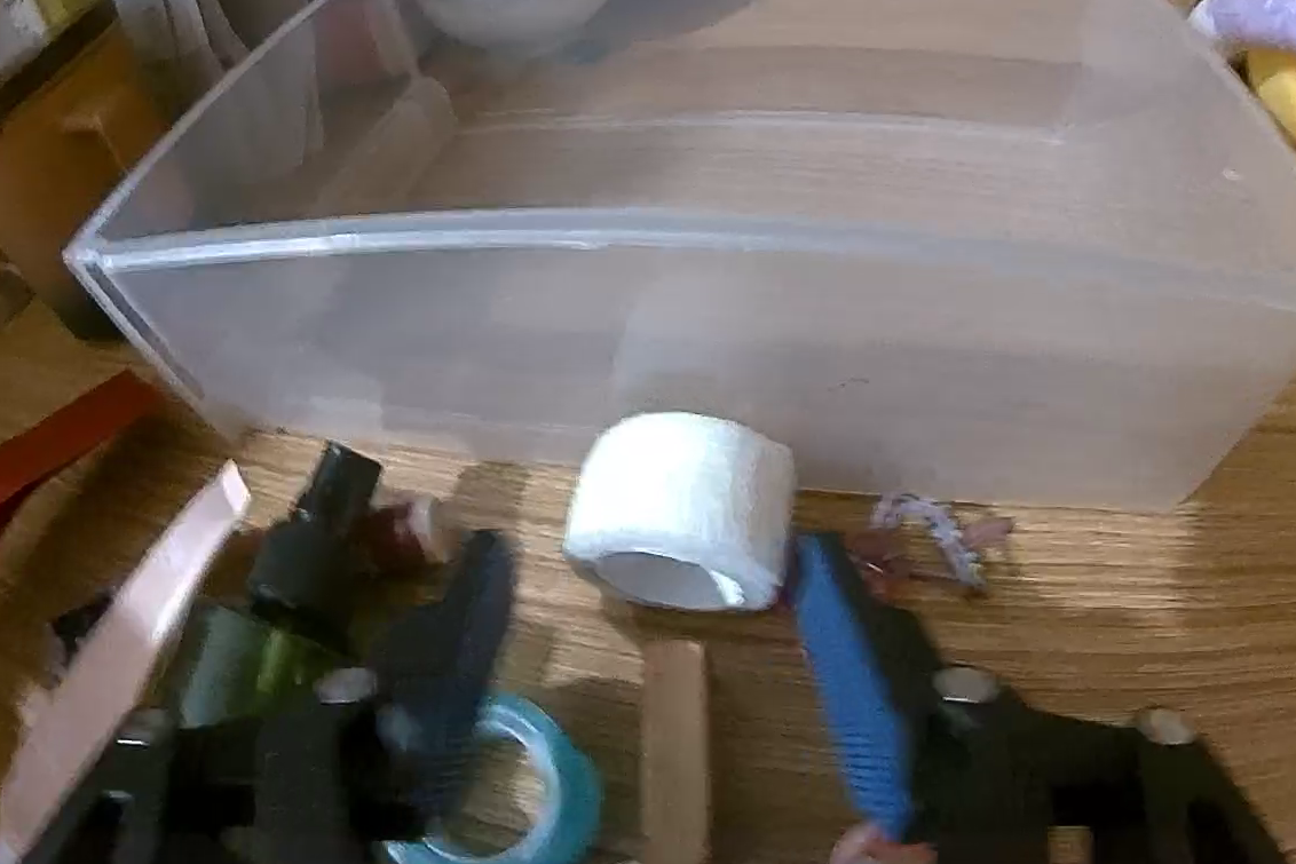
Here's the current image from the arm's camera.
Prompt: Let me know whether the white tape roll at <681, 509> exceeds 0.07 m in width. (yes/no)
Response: No

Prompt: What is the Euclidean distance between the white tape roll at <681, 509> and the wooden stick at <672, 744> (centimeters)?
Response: 3.7 cm

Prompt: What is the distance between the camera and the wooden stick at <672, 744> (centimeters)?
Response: 9.7 cm

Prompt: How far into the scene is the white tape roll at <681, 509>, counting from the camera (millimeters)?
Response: 107 mm

